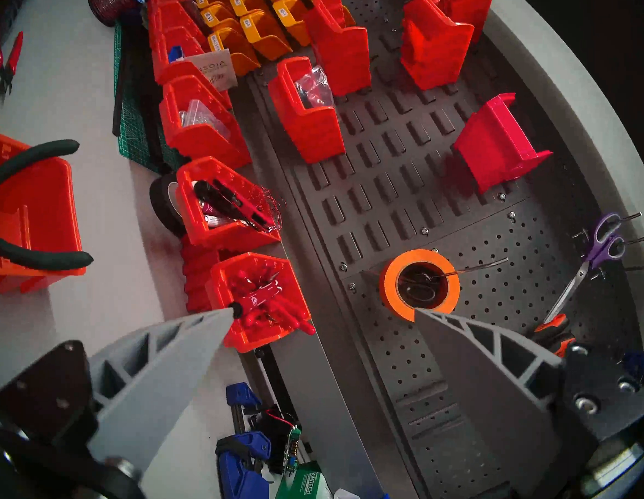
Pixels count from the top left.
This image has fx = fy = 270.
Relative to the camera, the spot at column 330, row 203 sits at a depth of 0.478m.
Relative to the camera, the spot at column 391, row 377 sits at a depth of 0.430m.
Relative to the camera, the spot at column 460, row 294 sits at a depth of 0.429m.
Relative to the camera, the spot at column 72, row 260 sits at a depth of 0.153m.
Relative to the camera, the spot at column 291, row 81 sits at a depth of 0.349m.
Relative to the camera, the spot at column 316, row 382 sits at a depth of 0.417m.
